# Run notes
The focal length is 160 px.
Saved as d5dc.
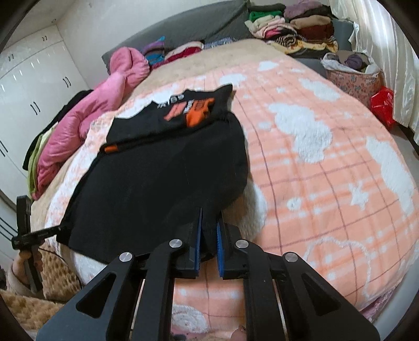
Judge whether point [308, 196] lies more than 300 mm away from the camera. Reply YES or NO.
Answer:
NO
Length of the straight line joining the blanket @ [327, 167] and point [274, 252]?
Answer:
133 mm
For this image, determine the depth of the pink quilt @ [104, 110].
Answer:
678 mm
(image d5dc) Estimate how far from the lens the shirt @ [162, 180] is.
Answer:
240 mm
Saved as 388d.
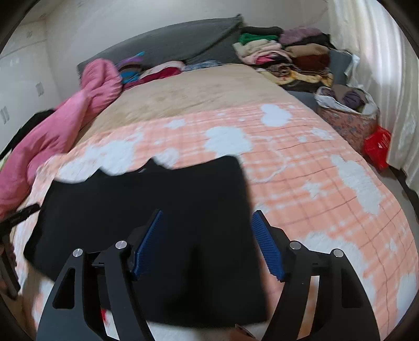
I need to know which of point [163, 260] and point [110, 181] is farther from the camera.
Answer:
point [110, 181]
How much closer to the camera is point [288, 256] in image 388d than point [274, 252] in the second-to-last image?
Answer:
72 mm
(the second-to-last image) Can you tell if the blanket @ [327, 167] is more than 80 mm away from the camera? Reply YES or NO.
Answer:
YES
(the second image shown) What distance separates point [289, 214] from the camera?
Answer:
186 mm
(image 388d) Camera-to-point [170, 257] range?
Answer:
154 mm
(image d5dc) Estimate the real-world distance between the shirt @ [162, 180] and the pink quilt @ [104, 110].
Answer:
733 mm
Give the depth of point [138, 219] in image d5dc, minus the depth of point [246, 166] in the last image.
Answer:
-53 mm
